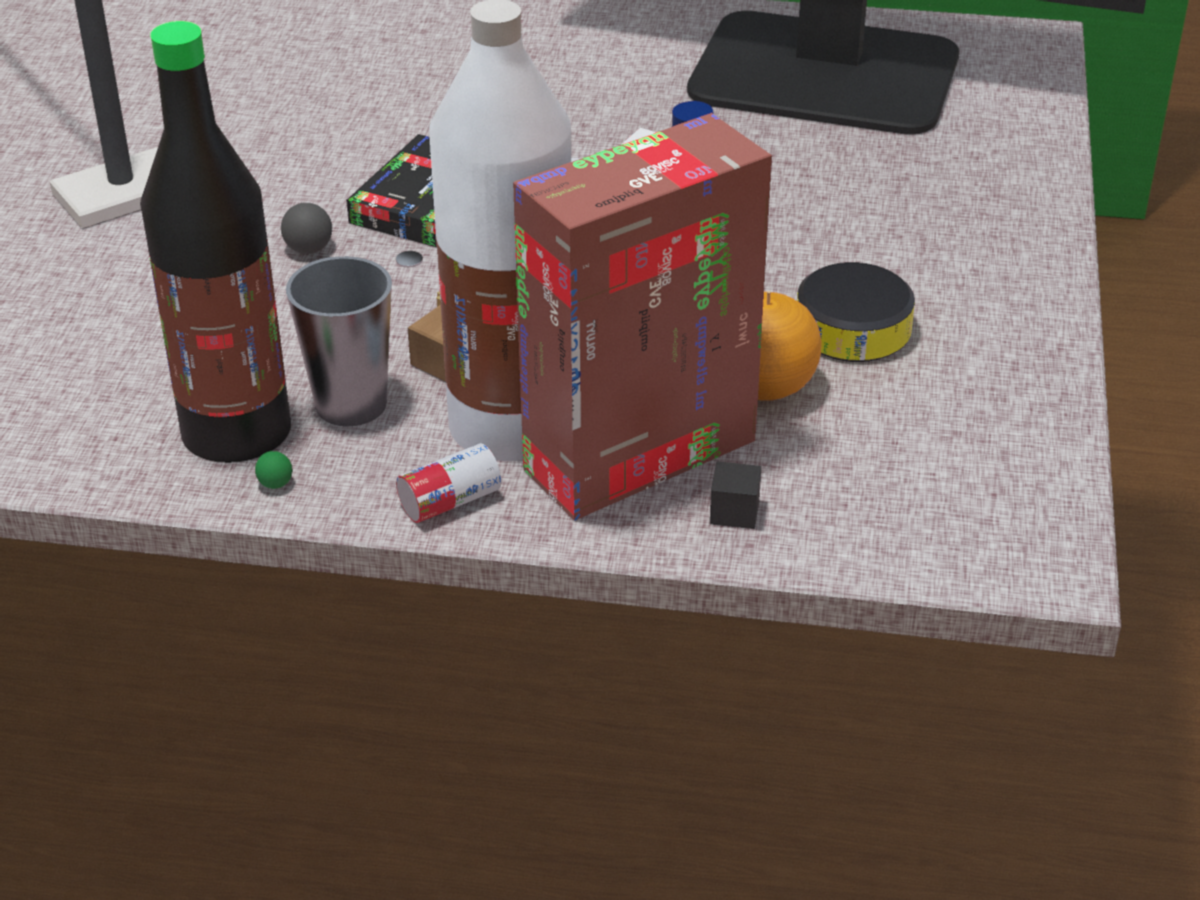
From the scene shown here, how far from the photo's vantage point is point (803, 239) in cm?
155.1

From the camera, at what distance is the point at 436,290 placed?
1498 millimetres

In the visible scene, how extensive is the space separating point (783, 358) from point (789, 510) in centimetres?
11.1

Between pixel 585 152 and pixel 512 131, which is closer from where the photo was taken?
pixel 512 131

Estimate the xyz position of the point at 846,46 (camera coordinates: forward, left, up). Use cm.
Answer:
(174.0, -21.7, 35.4)

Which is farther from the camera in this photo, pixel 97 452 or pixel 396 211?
pixel 396 211

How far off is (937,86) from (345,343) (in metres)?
0.660

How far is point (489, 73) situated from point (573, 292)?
0.462 feet

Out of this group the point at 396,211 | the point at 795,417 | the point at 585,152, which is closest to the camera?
the point at 795,417

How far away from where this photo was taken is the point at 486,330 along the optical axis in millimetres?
1274

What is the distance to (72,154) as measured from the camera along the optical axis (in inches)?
65.13

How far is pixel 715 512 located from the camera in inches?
50.47

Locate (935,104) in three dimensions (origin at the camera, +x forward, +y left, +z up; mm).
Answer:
(1695, -287, 296)

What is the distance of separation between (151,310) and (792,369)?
1.595 ft

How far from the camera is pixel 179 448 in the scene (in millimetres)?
1352

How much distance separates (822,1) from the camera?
172.0 centimetres

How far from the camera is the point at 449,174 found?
1.213 meters
